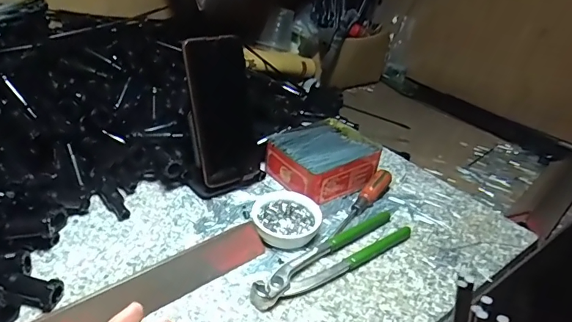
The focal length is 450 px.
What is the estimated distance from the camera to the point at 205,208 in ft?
1.722

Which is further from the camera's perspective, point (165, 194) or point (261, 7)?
point (261, 7)

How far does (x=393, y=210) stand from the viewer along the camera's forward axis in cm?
55.4

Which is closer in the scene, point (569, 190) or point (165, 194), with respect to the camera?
point (165, 194)

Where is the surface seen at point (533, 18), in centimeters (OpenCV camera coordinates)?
(39.8, -23.0, 75.4)

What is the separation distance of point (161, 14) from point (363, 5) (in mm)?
450

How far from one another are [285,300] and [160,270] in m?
0.119

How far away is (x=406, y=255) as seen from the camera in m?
0.494

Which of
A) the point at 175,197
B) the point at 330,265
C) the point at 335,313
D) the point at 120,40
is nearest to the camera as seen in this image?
the point at 335,313

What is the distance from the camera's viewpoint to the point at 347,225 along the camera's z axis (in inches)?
20.65

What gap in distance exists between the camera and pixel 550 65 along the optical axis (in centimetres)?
90.7

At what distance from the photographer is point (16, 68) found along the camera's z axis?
54.3cm

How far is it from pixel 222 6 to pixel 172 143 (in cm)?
27.3

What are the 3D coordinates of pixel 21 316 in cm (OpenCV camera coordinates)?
(-22.6, 13.3, 37.8)

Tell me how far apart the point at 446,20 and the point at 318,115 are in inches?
11.08

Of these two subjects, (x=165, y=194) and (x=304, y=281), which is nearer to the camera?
(x=304, y=281)

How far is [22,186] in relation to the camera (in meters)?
0.448

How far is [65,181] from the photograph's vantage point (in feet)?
1.620

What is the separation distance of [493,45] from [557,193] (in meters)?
0.308

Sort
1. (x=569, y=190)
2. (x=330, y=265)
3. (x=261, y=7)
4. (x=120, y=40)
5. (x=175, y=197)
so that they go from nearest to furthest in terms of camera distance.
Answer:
(x=330, y=265) < (x=175, y=197) < (x=120, y=40) < (x=569, y=190) < (x=261, y=7)

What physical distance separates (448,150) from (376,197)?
259mm

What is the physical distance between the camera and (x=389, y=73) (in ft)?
3.192

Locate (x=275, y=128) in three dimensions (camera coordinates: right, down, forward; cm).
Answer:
(-1.4, -4.5, 63.2)
